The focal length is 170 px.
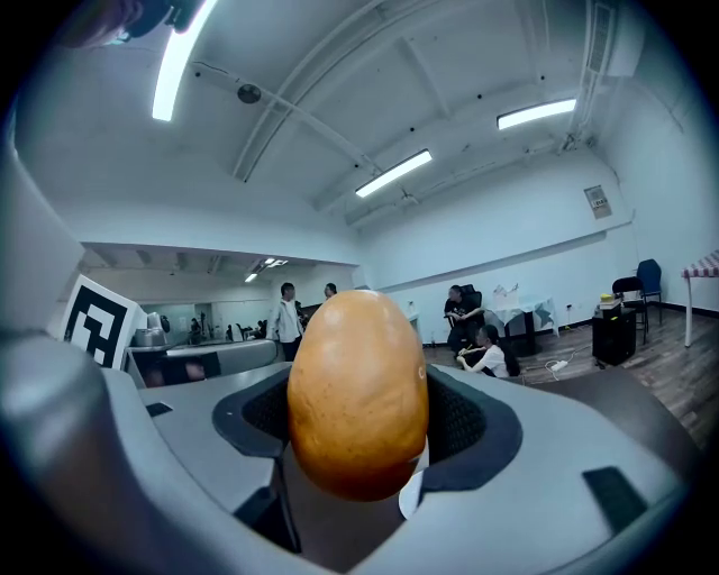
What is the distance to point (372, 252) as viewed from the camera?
14.307ft

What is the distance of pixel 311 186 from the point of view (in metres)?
3.085

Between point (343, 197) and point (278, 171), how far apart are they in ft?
4.480

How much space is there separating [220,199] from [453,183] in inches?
164.95

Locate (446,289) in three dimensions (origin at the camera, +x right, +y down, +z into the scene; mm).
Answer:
(1730, 130, 3282)

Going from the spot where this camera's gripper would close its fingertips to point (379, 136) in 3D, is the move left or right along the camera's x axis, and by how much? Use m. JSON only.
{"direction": "right", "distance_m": 0.272}

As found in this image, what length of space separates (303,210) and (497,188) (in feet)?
12.622

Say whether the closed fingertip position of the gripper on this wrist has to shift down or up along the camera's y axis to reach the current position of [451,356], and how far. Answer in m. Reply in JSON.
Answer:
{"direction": "down", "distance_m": 1.235}

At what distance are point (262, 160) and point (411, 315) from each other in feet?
13.333

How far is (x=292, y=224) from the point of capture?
301.3cm

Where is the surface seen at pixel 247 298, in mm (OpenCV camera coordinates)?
(-4875, 657, 6498)

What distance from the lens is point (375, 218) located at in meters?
4.127

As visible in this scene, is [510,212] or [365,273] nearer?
[510,212]

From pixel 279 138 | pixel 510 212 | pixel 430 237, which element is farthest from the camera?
pixel 430 237

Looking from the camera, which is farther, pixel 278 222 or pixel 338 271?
pixel 338 271

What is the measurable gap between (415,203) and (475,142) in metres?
1.770

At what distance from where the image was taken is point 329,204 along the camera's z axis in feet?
11.120

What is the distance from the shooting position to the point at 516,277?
244.1 centimetres

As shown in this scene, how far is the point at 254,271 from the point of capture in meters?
5.701

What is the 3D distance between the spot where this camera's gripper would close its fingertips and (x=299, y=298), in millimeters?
6717

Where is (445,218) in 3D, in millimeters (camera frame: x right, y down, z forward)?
(1715, -1324, 3187)

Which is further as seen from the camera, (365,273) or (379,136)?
(365,273)

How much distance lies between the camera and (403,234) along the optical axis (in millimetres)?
3799

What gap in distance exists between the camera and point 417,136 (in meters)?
2.120

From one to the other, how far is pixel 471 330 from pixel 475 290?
0.957 meters

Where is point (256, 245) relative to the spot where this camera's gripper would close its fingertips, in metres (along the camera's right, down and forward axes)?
(-1.662, -0.648, 2.327)

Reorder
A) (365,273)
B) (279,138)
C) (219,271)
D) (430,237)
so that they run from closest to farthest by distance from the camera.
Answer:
1. (279,138)
2. (430,237)
3. (365,273)
4. (219,271)
